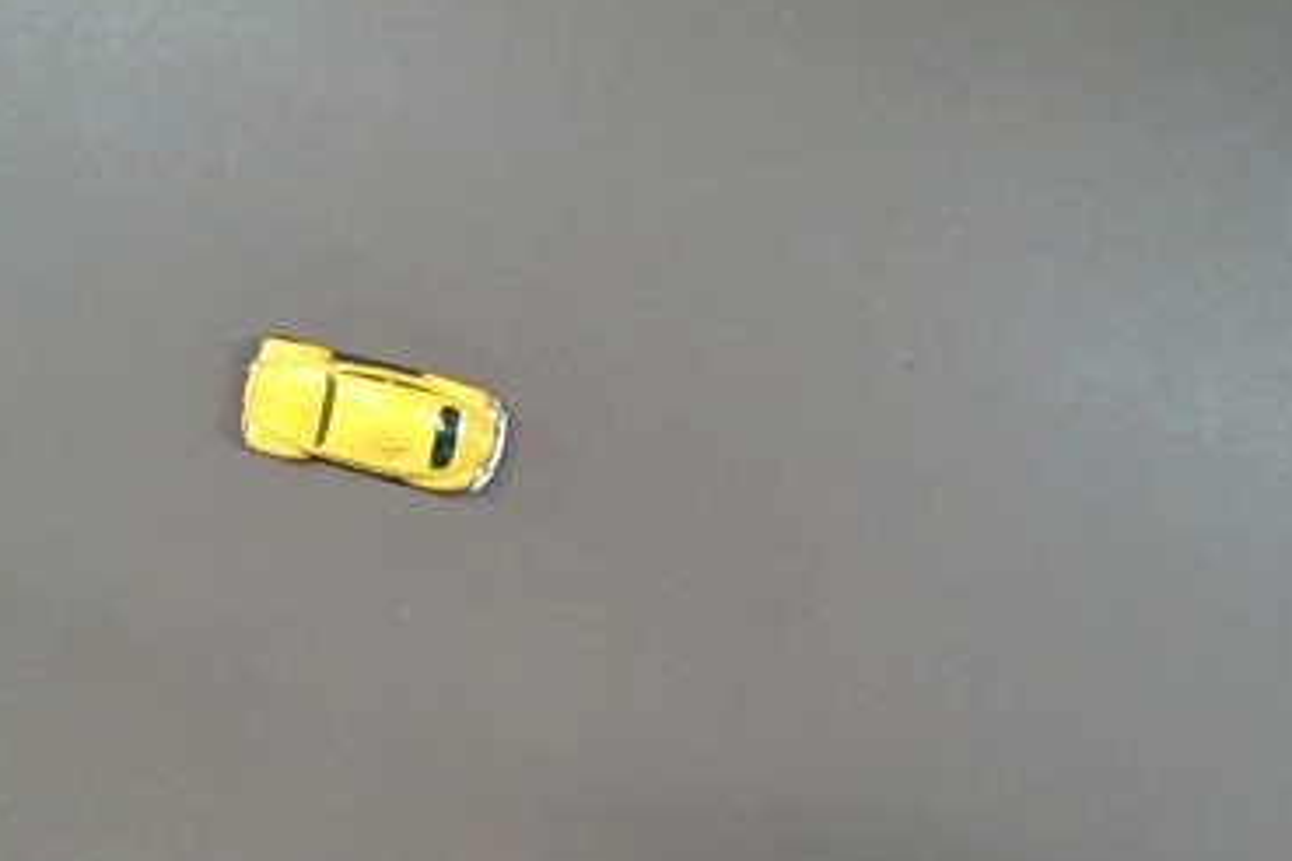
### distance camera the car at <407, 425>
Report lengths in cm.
Approximately 54 cm

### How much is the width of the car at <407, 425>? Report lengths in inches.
Approximately 2 in

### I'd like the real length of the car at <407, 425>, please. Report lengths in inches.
Approximately 4 in

